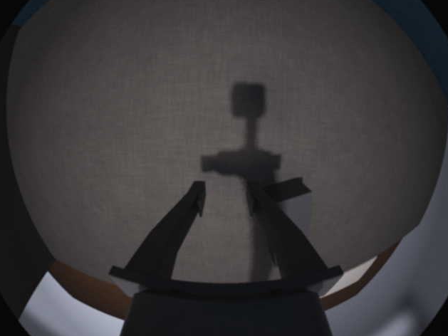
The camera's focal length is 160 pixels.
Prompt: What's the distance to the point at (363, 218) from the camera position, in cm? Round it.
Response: 27cm

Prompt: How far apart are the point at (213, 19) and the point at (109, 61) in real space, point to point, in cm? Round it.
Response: 15cm

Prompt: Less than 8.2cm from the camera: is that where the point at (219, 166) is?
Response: no

